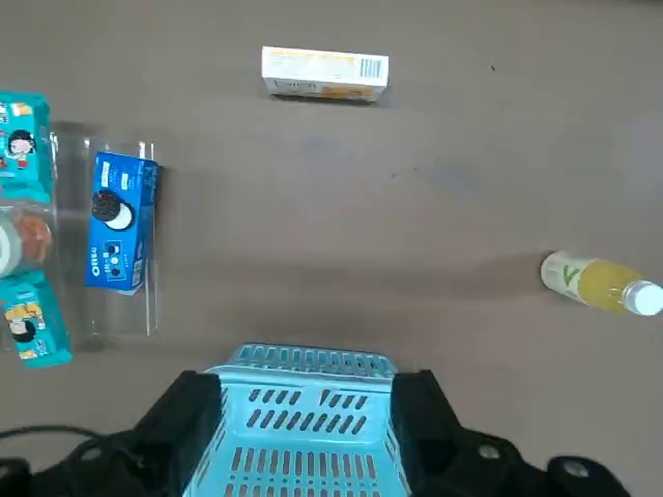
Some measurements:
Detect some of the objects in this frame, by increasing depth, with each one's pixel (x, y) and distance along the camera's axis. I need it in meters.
- clear jar white lid: [10, 241]; 0.428 m
- teal snack packet: [26, 173]; 0.460 m
- yellow drink bottle: [612, 287]; 0.477 m
- teal snack packet: [30, 309]; 0.483 m
- white small box: [286, 71]; 0.493 m
- blue Oreo cookie box: [120, 233]; 0.517 m
- clear plastic tray: [92, 316]; 0.614 m

